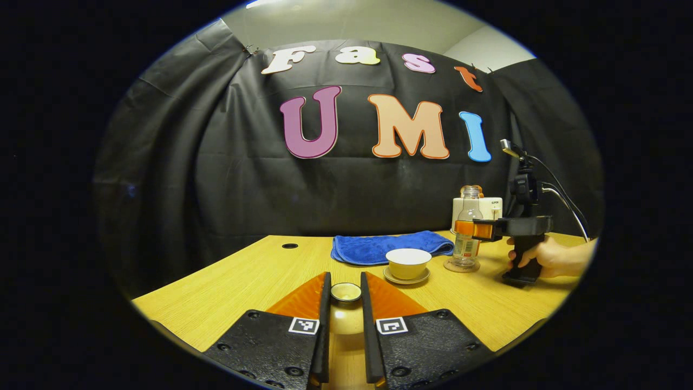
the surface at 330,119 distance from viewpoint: 21 in
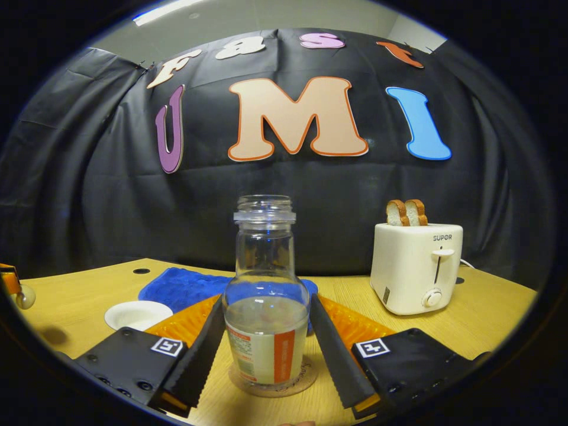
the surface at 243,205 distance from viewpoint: 5 in
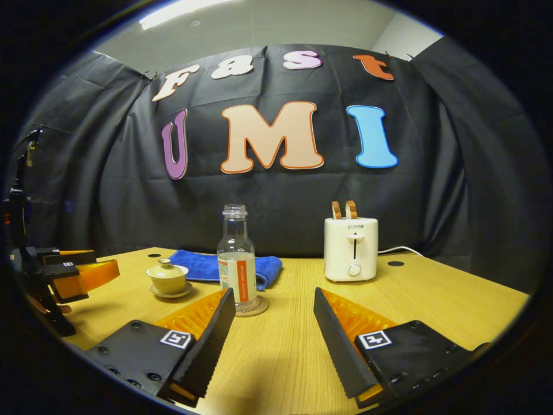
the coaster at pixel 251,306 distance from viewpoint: 12 in
